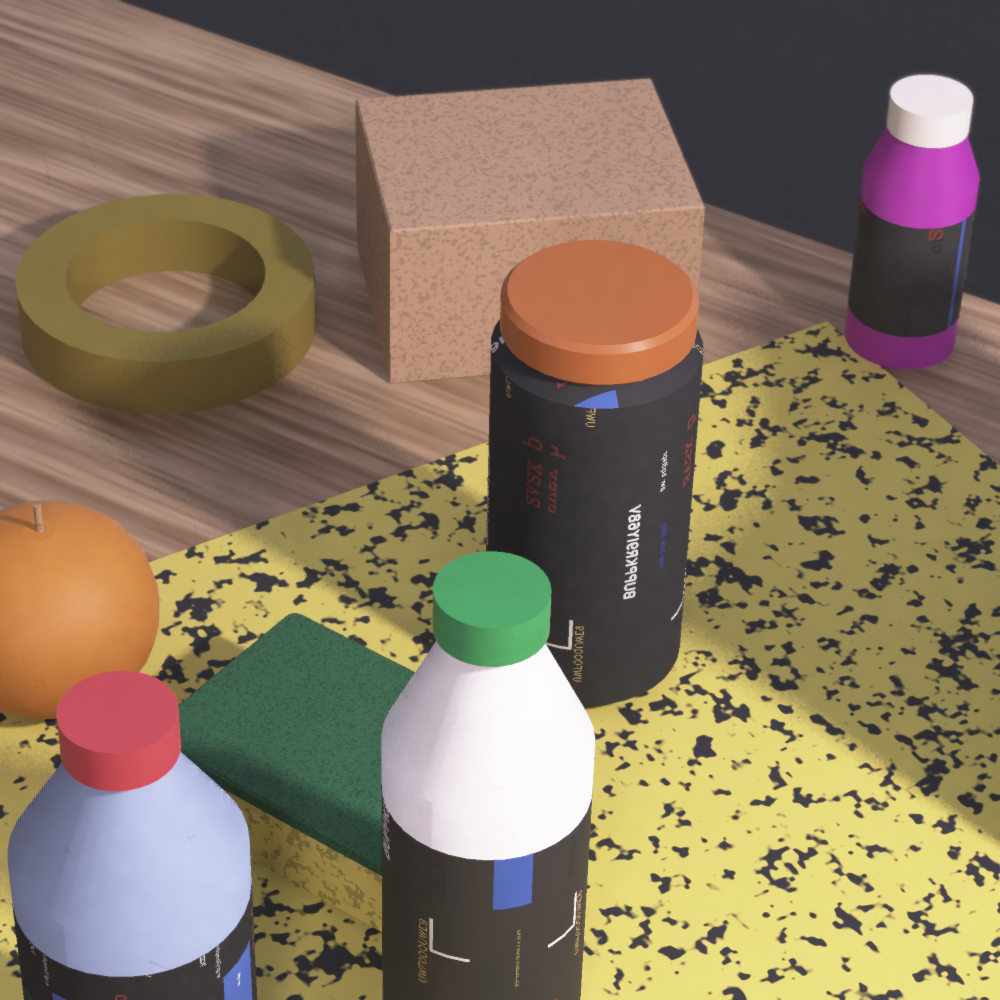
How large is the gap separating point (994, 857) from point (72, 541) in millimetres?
305

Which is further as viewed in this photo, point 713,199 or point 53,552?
point 713,199

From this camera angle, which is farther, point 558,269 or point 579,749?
point 558,269

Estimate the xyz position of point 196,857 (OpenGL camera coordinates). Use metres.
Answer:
(-0.076, -0.090, -0.722)

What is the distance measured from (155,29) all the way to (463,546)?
1.277 feet

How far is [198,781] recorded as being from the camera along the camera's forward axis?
0.730 metres

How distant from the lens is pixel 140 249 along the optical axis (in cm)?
113.0

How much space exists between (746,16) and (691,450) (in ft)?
5.571

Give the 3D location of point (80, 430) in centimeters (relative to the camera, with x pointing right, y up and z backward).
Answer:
(-15.4, 2.6, -105.7)

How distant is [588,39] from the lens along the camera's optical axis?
2.498m

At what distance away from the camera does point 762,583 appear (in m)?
0.995

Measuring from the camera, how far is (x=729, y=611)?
0.983 m

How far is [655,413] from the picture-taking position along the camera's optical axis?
0.867m

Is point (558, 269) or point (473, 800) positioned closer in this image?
point (473, 800)

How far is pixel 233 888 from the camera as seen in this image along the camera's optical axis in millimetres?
731

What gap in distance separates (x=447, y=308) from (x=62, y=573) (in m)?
0.227

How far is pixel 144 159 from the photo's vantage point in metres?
1.204
